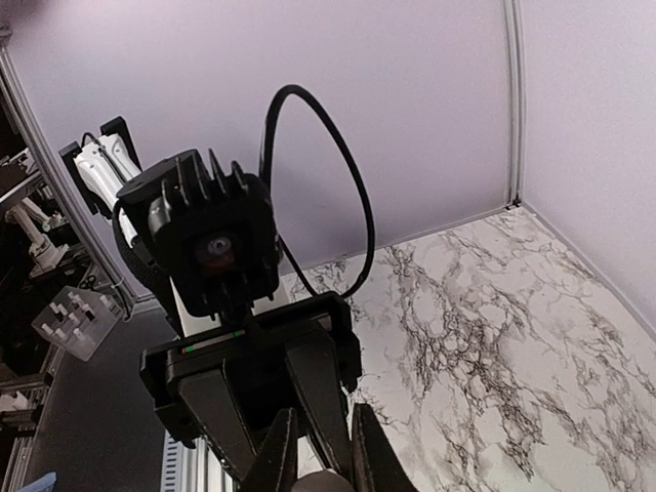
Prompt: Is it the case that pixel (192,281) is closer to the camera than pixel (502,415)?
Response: Yes

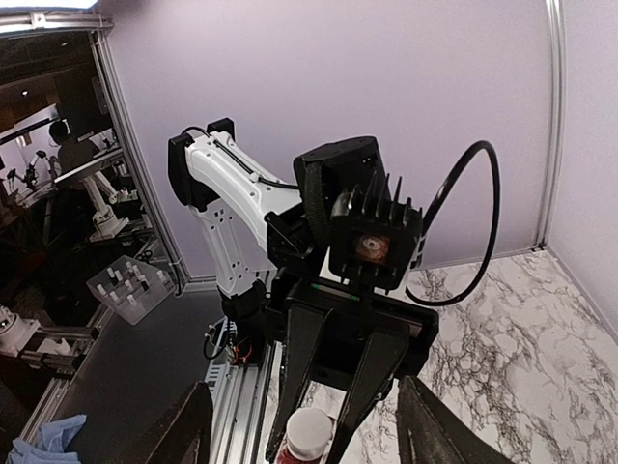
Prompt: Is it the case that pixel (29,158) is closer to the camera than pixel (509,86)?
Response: No

